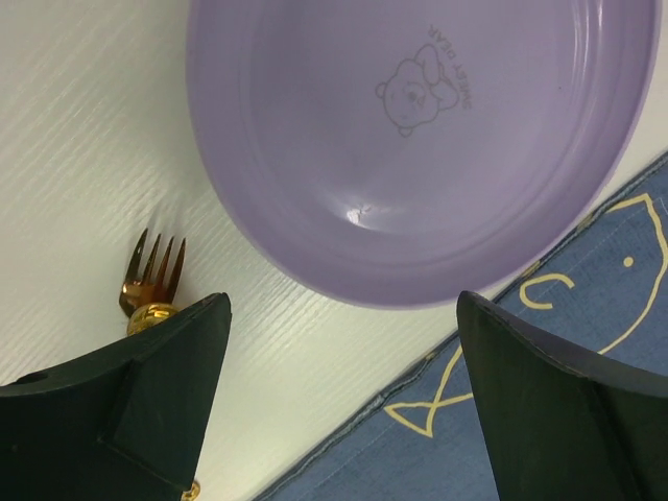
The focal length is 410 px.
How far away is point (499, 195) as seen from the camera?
21.8cm

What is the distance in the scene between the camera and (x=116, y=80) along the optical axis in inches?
6.25

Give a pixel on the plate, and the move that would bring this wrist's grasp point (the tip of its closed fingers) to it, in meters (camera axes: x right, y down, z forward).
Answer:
[416, 136], offset (0.036, -0.074, 0.045)

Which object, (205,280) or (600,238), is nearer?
(205,280)

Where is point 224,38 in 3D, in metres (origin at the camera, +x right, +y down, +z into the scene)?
(-0.045, -0.084, 0.158)

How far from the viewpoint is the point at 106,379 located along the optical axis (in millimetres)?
75

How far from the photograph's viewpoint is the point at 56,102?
15.7 centimetres

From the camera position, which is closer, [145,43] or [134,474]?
[134,474]

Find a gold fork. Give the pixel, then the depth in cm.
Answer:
(159, 280), 18.9 cm

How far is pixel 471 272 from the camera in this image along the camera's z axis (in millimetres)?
215

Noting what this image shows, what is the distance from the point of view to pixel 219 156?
0.162 metres

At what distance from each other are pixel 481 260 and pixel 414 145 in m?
0.072

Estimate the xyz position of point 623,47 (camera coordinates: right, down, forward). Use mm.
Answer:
(132, -94, 187)

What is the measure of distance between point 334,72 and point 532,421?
0.490 feet

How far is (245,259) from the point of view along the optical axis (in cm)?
20.1

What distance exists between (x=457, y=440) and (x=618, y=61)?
0.822ft

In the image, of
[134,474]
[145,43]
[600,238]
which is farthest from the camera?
[600,238]

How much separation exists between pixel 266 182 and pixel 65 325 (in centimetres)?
11.9

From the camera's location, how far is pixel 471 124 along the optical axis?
198 millimetres
